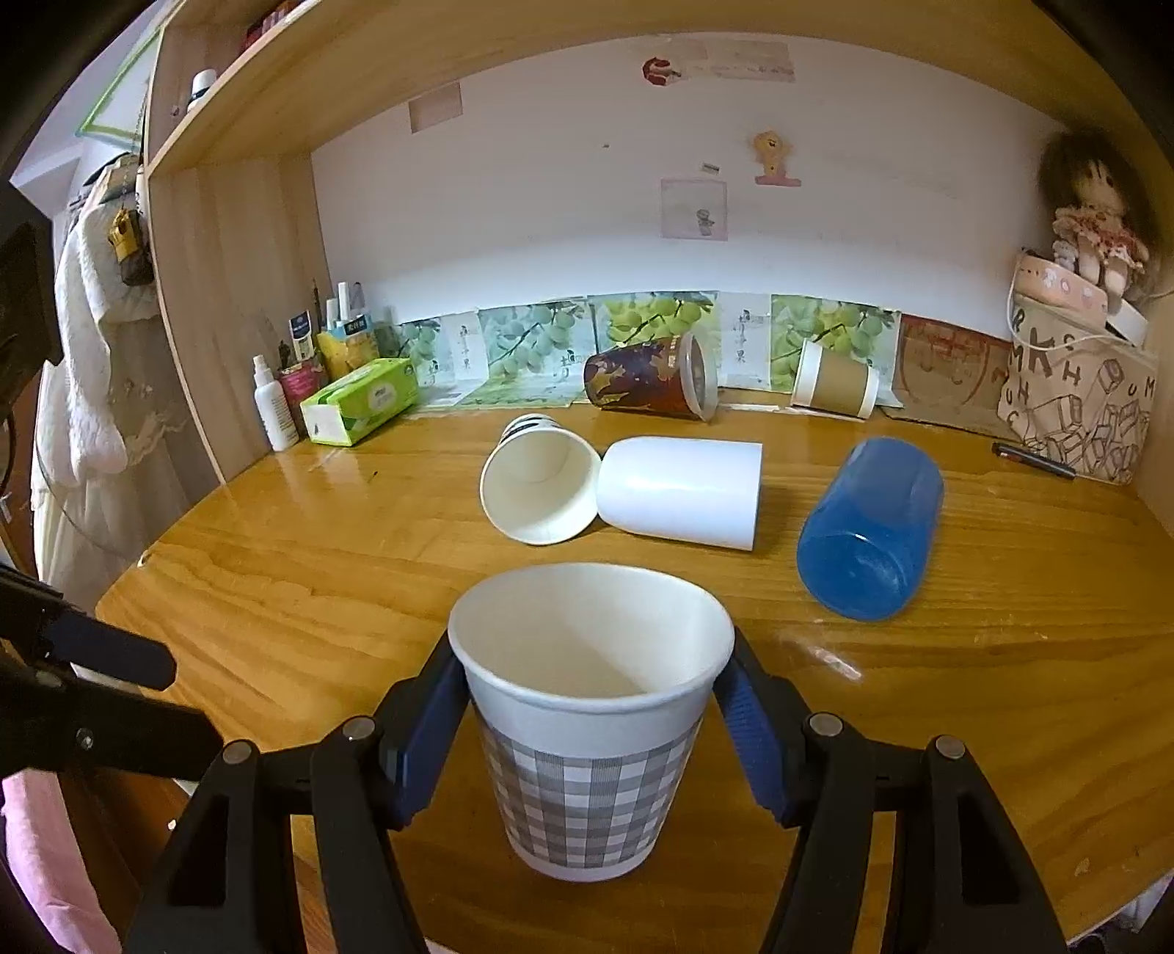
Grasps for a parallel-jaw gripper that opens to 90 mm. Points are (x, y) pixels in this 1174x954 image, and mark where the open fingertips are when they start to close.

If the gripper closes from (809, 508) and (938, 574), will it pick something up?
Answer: Yes

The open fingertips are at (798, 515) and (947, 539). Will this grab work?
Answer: Yes

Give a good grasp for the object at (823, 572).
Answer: [[805, 502], [947, 558]]

